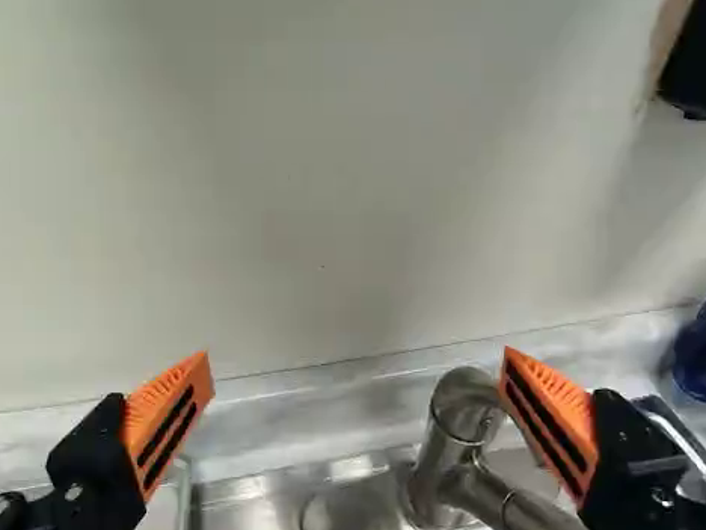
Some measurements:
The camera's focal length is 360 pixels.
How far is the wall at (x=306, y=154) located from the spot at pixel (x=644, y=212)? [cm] 29.8 cm.
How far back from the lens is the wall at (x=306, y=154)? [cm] 22.5 cm.
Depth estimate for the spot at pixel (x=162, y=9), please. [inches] 6.6 in.
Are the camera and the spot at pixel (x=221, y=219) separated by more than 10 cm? Yes.
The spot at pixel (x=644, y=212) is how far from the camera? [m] 0.316 m.
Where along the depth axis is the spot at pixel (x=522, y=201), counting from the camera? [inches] 11.1 in.
